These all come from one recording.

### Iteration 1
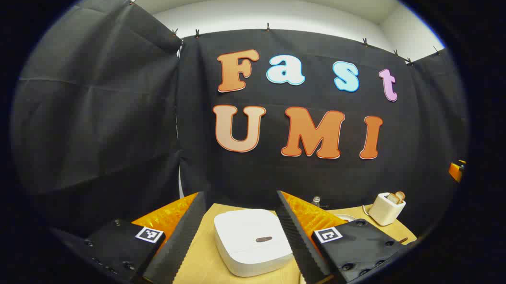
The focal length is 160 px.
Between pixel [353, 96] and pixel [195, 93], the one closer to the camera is pixel [353, 96].
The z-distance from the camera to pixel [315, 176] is 81.0 cm.

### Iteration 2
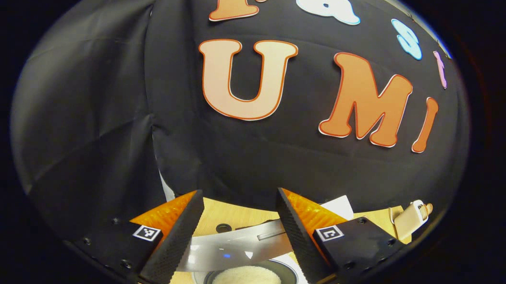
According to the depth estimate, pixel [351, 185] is 47.2 cm from the camera.

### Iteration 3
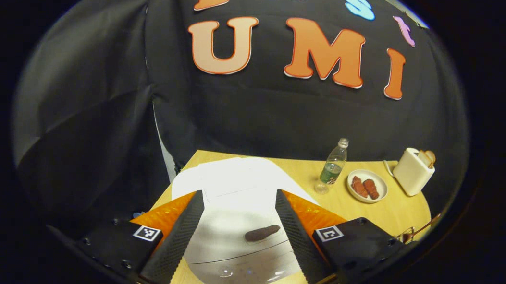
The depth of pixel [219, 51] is 48.3 cm.
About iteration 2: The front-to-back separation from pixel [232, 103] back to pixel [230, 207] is 14.4 cm.
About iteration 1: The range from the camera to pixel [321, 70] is 76.3 cm.
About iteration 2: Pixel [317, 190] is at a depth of 49.9 cm.
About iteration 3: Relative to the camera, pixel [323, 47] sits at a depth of 43.0 cm.
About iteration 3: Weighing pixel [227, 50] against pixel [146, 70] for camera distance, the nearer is pixel [227, 50].
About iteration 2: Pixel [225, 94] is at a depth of 41.1 cm.
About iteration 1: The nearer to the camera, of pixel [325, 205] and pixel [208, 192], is pixel [325, 205].
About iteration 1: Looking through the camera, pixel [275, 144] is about 82.3 cm away.
